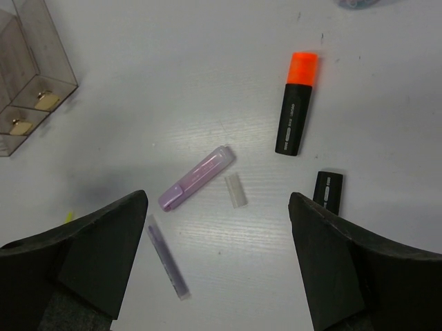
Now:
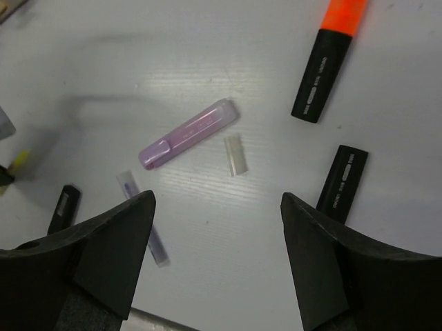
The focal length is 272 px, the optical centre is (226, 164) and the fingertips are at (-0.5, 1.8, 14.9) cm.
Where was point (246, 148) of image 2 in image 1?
[244, 183]
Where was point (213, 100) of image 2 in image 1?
[213, 148]
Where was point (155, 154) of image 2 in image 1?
[171, 197]
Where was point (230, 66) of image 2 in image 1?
[224, 120]
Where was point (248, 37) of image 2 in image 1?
[235, 96]
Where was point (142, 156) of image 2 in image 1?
[161, 200]
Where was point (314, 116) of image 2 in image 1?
[293, 151]
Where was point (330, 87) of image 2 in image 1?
[302, 126]
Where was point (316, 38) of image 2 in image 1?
[285, 91]
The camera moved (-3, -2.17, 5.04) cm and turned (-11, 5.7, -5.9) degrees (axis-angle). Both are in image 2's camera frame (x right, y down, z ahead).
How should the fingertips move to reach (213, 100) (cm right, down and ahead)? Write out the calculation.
Match in image 1: (213, 148)
Lens distortion: small
Corrected for the turn = (213, 148) rotated by (11, -5.7, 5.9) degrees = (189, 91)
Disparity in x = 189 - 213 = -24 px
Pixels from centre = 189 - 226 = -37 px
Depth = (focal length × move right - pixels from centre × move ahead) / disparity = (272 × (-3) - (-37) × 5.04) / (-24) = (-816 - (-186.48)) / (-24) = -629.52 / (-24) = 26.2 cm
Right of the camera = (x - centre x) × depth / focal length = (213 - 226) × 26.2 / 272 = -1.3 cm
Down from the camera = (y - centre y) × depth / focal length = (100 - 164) × 26.2 / 272 = -6.2 cm
From the fingertips = (right, down, depth) - fingertips = (-1.3, -6.2, 26.2) - (-0.5, 1.8, 14.9) = (-0.8, -8.0, 11.3) cm
Between the fingers? no
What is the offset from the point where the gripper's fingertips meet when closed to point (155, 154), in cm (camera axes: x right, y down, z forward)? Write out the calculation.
Match in image 1: (171, 197)
Lens distortion: small, but there's too little parallax to triangulate reliably
Depth ≈ 29.0 cm
Right of the camera = (x - centre x) × depth / focal length = (155 - 226) × 29.0 / 272 = -7.6 cm
Down from the camera = (y - centre y) × depth / focal length = (154 - 164) × 29.0 / 272 = -1.1 cm
From the fingertips = (right, down, depth) - fingertips = (-7.6, -1.1, 29.0) - (-0.5, 1.8, 14.9) = (-7.1, -2.9, 14.1) cm
Between the fingers? no
